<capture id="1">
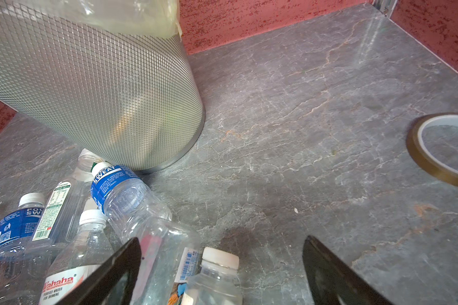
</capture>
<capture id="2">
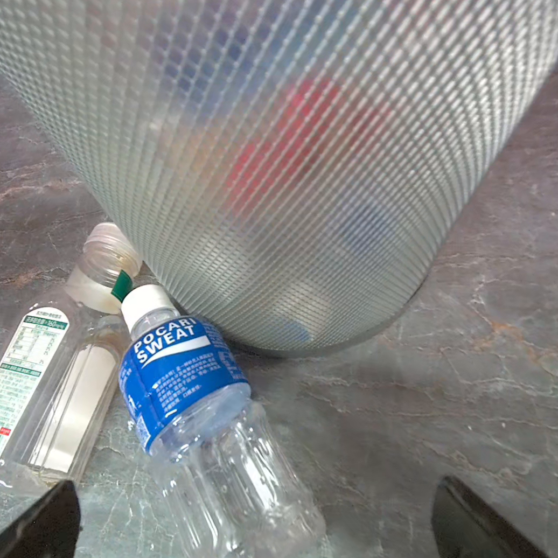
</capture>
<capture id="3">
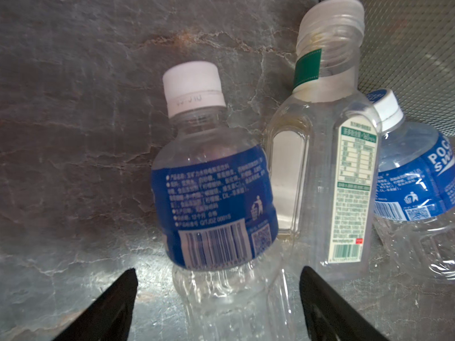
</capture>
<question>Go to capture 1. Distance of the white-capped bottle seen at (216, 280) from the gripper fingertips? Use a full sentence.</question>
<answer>From the fingertips, the distance to the white-capped bottle seen at (216, 280) comes to 101 millimetres.</answer>
